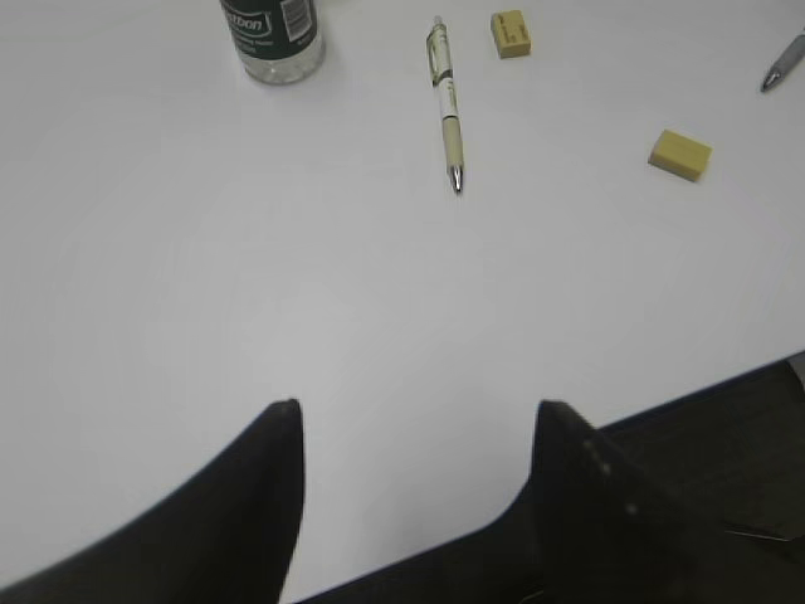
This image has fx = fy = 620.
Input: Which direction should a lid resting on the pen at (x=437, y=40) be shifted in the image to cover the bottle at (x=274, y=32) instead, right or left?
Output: left
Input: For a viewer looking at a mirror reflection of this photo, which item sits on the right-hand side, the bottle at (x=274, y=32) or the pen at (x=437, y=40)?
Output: the bottle
